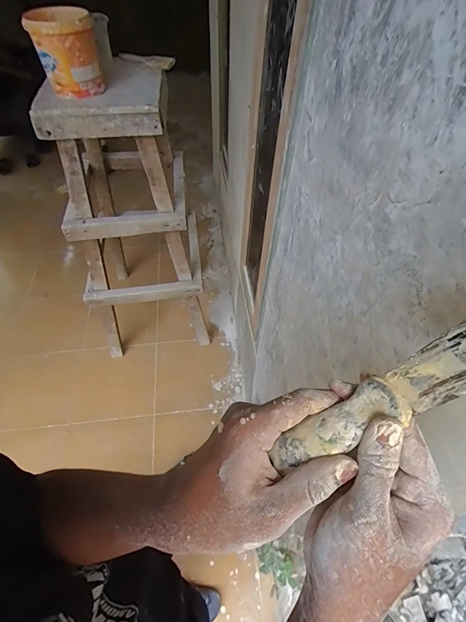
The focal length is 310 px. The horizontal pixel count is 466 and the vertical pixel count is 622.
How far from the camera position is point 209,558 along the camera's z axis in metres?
1.110

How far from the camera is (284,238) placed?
0.658m

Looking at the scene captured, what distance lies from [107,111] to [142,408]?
1146 mm

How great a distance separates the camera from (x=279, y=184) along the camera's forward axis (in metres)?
0.653

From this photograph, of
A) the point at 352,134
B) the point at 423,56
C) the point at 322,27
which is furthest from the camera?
the point at 322,27

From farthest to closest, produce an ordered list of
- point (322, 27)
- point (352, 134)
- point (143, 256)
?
point (143, 256) > point (322, 27) > point (352, 134)

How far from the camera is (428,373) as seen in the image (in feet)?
0.593

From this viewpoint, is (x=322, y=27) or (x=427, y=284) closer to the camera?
(x=427, y=284)

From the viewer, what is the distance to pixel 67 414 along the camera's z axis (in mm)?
1367

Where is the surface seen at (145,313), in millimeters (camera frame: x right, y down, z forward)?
(-408, 13, 1446)

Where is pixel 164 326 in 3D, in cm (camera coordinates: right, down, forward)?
(-38.5, 8.5, 172.9)

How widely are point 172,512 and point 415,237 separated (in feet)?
0.910

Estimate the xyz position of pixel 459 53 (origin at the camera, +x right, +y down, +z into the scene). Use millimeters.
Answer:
(152, -173, 208)

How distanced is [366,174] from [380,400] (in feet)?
0.820

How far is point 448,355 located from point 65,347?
1648 mm

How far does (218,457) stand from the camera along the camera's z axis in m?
0.184

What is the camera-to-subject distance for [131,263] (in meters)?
2.036

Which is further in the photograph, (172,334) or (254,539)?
(172,334)

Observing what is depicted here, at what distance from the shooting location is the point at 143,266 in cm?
190.4

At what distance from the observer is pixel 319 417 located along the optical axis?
19.3cm

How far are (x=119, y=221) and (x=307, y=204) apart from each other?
0.729m

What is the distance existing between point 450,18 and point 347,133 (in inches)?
5.75
